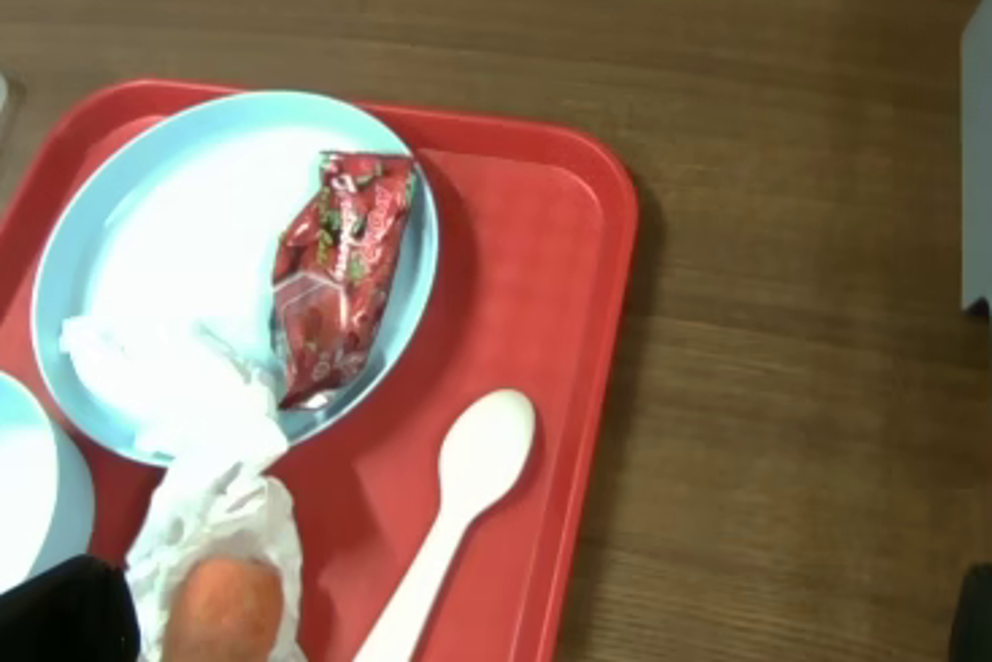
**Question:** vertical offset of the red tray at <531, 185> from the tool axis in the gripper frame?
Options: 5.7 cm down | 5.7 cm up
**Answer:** 5.7 cm down

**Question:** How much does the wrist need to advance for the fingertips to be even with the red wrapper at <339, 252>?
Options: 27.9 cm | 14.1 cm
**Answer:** 27.9 cm

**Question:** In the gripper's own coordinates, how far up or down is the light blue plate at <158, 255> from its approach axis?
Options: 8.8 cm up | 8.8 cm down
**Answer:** 8.8 cm down

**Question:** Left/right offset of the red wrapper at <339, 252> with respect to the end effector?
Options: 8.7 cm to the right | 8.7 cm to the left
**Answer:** 8.7 cm to the left

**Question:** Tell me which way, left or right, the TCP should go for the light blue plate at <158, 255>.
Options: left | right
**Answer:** left

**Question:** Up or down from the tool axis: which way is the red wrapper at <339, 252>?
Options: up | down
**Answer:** down

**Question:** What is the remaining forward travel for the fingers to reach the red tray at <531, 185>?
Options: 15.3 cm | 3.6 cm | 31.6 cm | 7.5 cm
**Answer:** 31.6 cm

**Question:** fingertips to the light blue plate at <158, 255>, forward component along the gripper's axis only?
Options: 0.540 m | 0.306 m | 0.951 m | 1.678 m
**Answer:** 0.306 m

